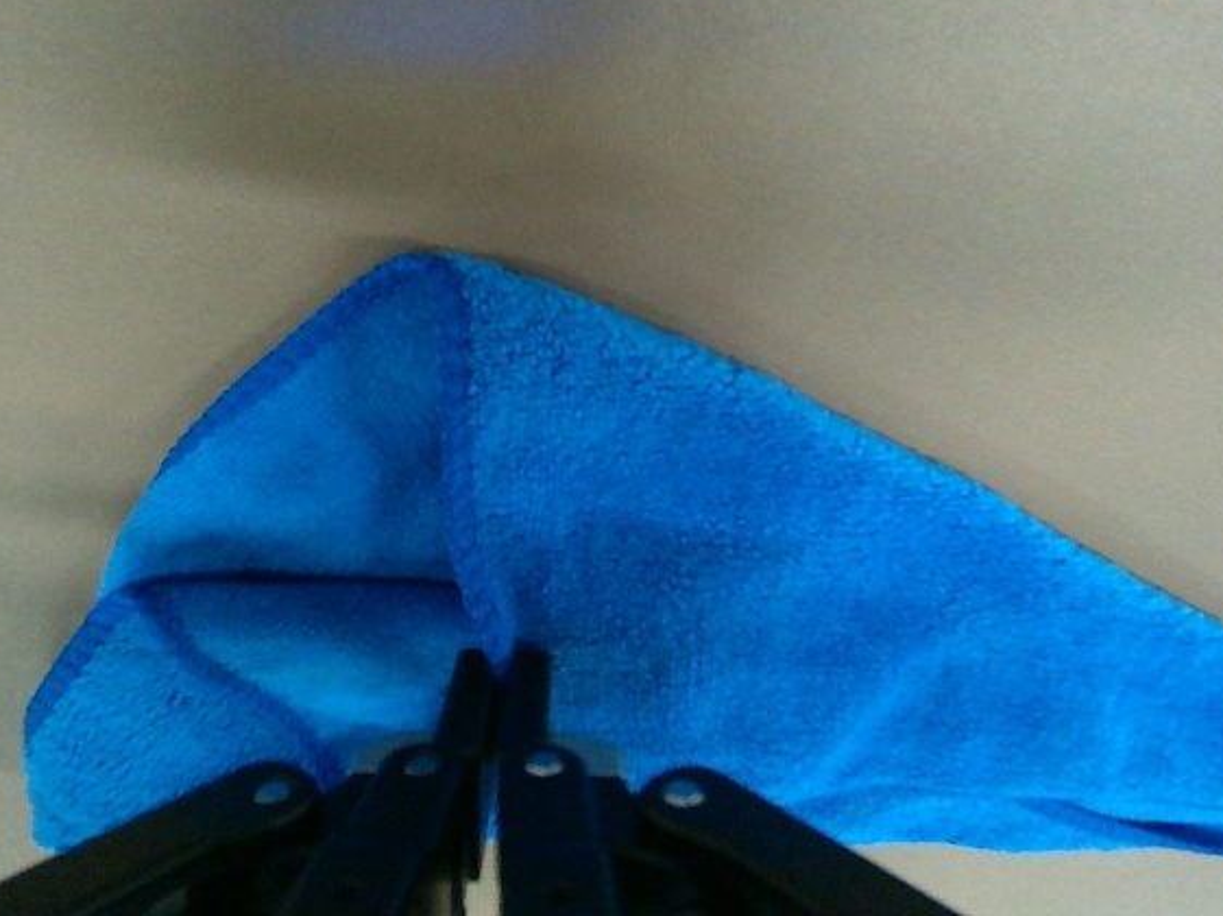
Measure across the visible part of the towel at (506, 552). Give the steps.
Real span ≈ 18.6 cm
Edge pixels: (111, 550), (1096, 557)
Span in the image = √((1096 − 111)² + (557 − 550)²) = 985 px
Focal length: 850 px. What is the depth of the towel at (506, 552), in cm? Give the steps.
Depth = focal length × real span / span in the image = 850 × 18.6 / 985 = 16.1 cm
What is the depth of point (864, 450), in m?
0.147
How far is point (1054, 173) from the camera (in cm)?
13.4
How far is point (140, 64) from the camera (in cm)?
12.1
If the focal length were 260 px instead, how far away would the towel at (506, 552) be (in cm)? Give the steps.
Depth = focal length × real span / span in the image = 260 × 18.6 / 985 = 4.9 cm
